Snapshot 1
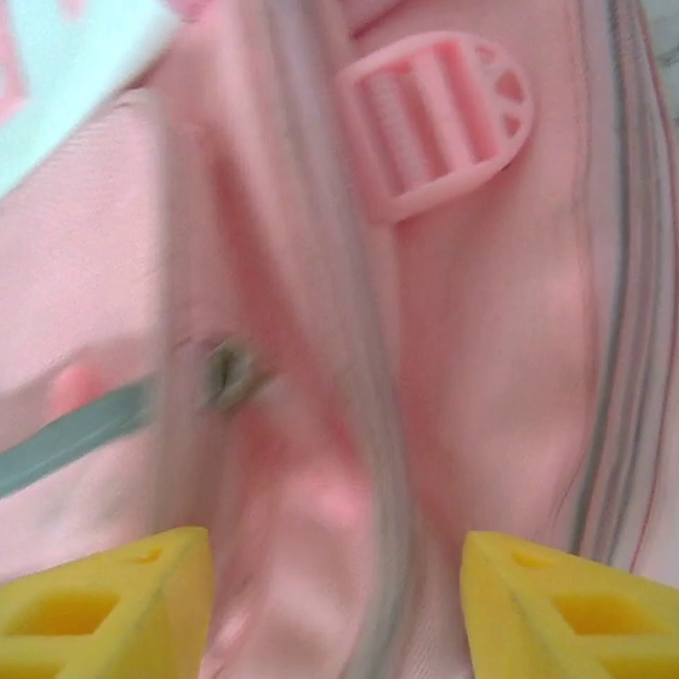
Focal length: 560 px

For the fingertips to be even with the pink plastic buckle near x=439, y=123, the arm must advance 67 mm.
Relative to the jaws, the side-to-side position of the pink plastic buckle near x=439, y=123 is 23 mm right.
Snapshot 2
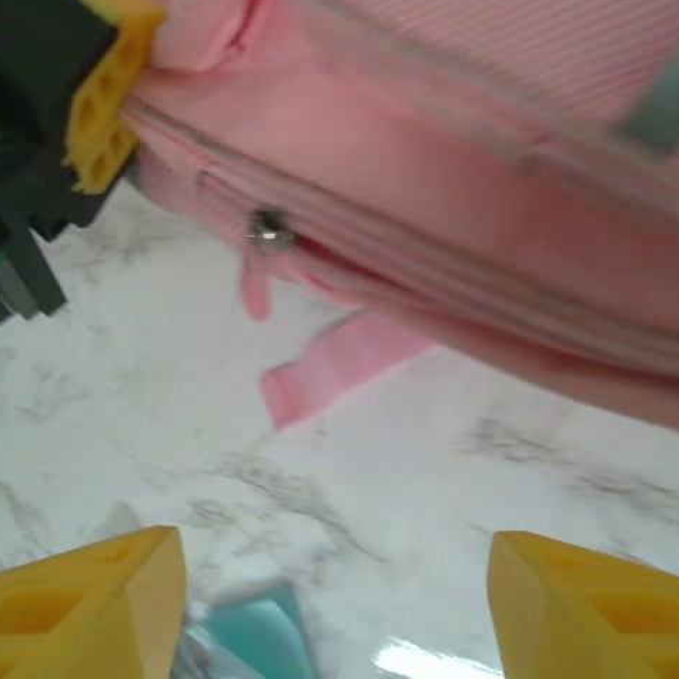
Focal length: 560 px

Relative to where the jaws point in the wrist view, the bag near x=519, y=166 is 57 mm up.
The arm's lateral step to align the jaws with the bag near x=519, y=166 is 33 mm right.
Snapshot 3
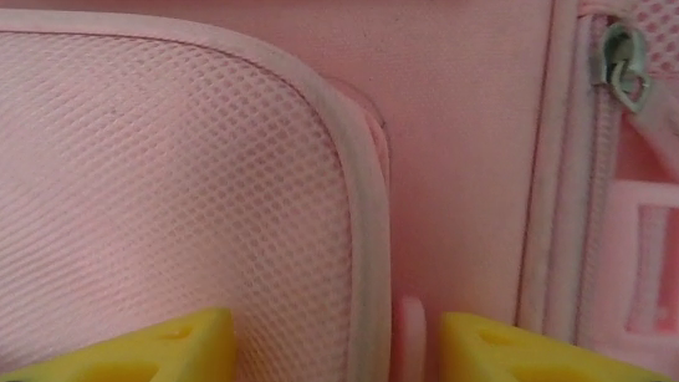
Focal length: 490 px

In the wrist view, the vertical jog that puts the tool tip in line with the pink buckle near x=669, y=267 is 11 mm up.
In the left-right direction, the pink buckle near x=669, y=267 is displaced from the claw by 64 mm right.
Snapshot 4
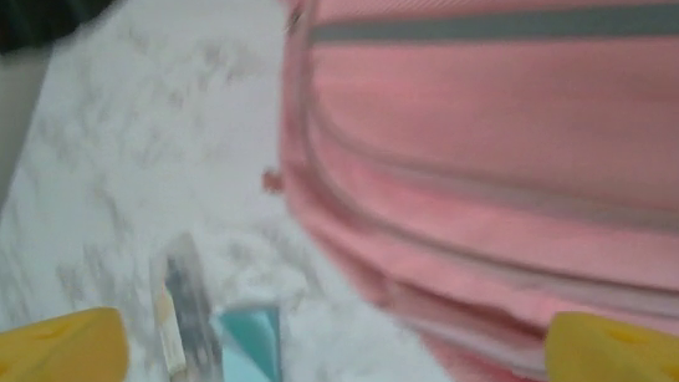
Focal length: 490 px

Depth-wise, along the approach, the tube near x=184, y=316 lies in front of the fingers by 211 mm.
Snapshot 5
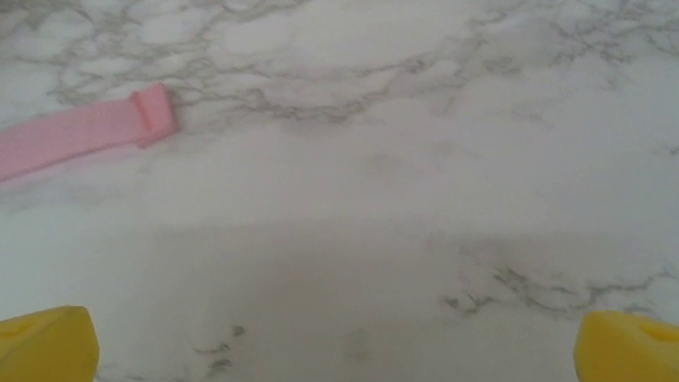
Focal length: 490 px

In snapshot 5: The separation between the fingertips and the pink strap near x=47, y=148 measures 152 mm.
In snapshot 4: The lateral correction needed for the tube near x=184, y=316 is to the left.
